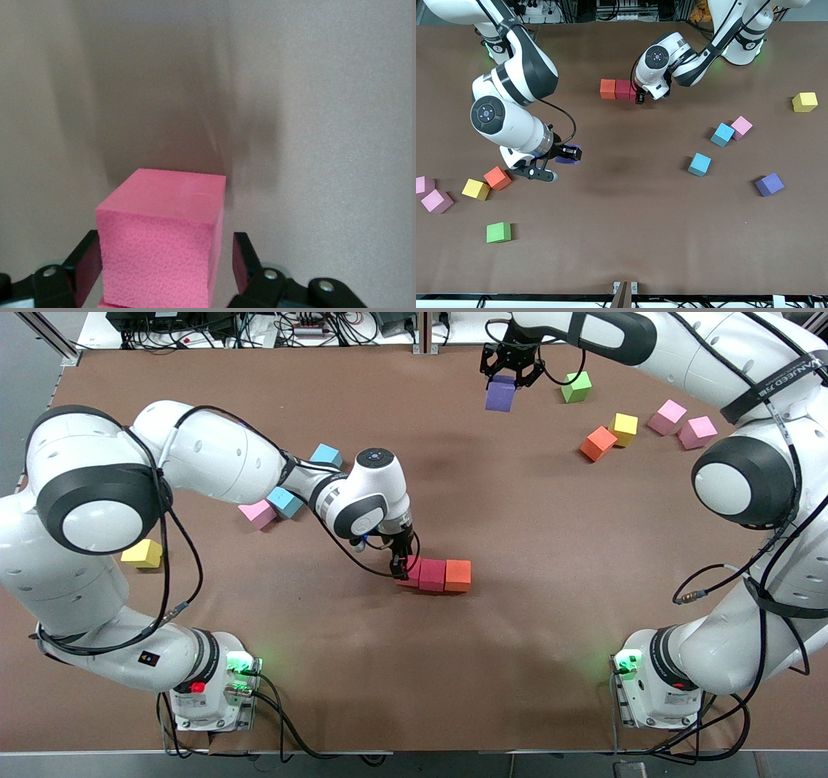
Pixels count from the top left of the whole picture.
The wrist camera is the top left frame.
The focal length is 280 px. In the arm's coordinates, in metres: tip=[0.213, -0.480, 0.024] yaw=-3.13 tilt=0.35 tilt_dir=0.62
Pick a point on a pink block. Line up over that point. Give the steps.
Pink block: pixel (158, 243)
Going straight down, the gripper lands at: (168, 250)
Offset right in the image ≈ 0.007 m, ignoring height (the point only appears left of the landing spot because of the viewpoint)
Offset up in the image ≈ 0.028 m
Image right, in the arm's axes = (cos(yaw), sin(yaw)) = (cos(-3.13), sin(-3.13)) = (-1.000, -0.012)
Image up, in the arm's axes = (-sin(yaw), cos(yaw)) = (0.012, -1.000)
Move = offset right × image right + offset up × image up = 0.007 × (-1.000, -0.012) + 0.028 × (0.012, -1.000) = (-0.007, -0.028) m
Goal = tip + move = (0.213, -0.480) + (-0.007, -0.028) = (0.206, -0.508) m
Distance to move = √((-0.007)² + (-0.028)²) = 0.029 m
Lined up before the move (within 0.02 m)? 0.029 ≥ 0.02, so no
